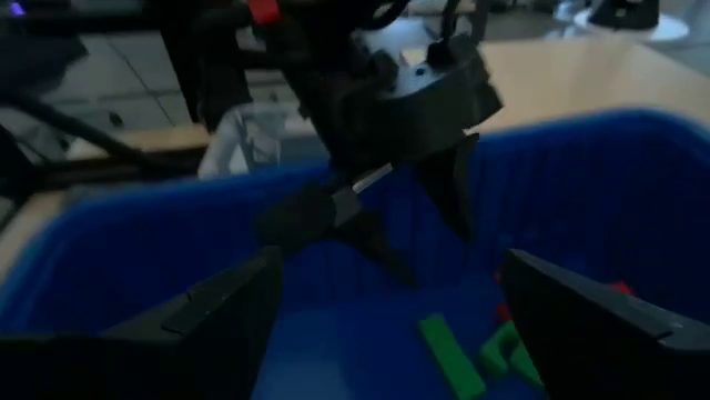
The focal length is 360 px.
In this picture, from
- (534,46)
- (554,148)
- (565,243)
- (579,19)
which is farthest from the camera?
(579,19)

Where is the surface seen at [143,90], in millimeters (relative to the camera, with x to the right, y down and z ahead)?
(-1627, -829, 2687)

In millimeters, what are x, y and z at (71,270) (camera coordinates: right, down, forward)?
(-238, 58, 294)

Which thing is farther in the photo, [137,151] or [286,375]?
[137,151]

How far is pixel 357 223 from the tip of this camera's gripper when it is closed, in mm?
109

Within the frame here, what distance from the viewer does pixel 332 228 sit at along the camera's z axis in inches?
8.35

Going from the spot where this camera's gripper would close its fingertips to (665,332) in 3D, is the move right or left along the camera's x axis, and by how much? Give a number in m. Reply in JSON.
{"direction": "right", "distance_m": 0.040}

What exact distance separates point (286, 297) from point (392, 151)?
0.27 metres

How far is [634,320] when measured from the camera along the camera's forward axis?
63mm

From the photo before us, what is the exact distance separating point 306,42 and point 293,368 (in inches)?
12.92

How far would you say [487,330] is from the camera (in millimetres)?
400

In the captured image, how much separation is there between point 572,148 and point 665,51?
4.560 feet

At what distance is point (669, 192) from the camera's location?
33.3 centimetres

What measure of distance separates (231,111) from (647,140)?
19.97 inches

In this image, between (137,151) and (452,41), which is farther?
(137,151)

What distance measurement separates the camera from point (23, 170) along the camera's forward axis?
2.017 ft

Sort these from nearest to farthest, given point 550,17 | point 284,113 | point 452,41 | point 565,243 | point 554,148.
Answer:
point 452,41
point 554,148
point 565,243
point 284,113
point 550,17

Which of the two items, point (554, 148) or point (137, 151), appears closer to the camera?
point (554, 148)

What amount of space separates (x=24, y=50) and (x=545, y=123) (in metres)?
2.29

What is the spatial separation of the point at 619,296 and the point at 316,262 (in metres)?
0.33

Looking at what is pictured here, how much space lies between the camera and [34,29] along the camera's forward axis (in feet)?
2.74

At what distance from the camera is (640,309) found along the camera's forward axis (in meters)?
0.07

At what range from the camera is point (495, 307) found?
0.42 m

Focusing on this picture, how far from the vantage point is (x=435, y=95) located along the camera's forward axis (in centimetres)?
18.1

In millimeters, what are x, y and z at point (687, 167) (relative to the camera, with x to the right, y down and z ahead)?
(288, -30, 314)

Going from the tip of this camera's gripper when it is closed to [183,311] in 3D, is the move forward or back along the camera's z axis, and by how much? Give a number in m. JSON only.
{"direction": "back", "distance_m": 0.043}

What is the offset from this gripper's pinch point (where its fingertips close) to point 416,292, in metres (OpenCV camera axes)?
(0.059, 0.094, 0.333)
